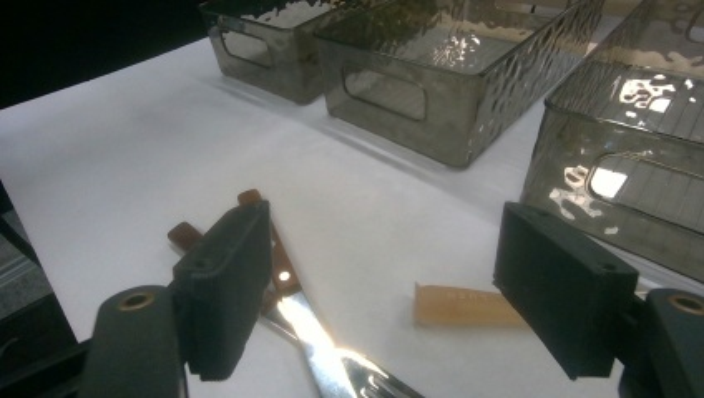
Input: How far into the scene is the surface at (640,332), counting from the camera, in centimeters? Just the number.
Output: 6.3
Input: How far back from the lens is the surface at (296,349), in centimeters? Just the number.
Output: 18.6
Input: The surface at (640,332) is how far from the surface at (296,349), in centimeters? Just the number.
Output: 15.7
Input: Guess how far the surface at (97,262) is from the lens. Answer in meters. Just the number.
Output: 0.242
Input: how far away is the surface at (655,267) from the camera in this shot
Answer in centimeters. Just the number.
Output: 19.9
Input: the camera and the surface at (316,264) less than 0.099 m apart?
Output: No.
